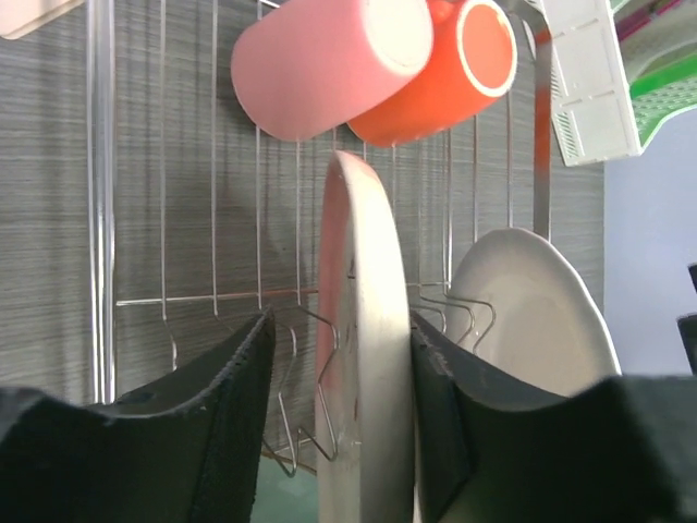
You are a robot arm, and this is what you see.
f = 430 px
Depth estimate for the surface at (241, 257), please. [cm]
29.7 centimetres

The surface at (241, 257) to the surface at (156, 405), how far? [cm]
23.4 centimetres

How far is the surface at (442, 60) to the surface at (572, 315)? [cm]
15.8 centimetres

